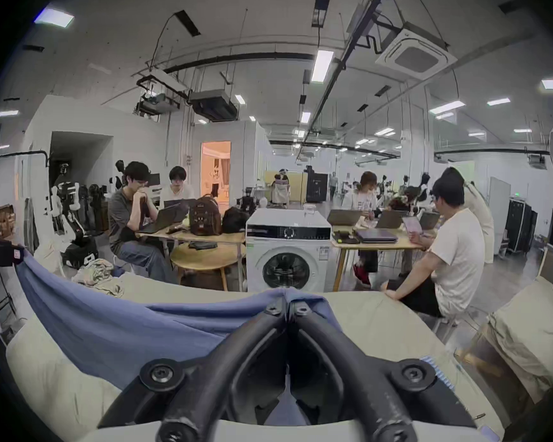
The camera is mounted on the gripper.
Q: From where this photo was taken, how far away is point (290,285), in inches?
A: 52.5
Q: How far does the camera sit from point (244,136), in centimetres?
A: 556.1
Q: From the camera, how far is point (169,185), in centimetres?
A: 193.7
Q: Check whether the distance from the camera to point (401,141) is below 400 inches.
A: yes
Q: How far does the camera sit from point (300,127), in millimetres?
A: 6998
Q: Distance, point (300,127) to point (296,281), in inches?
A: 285.1
